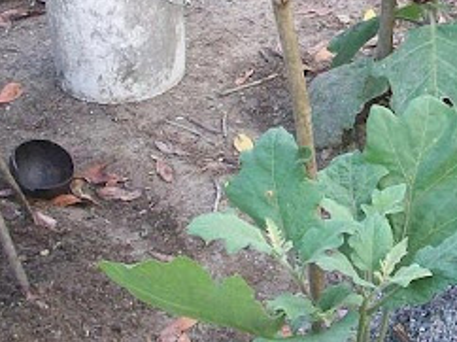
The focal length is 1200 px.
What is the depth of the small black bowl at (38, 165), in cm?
302.3
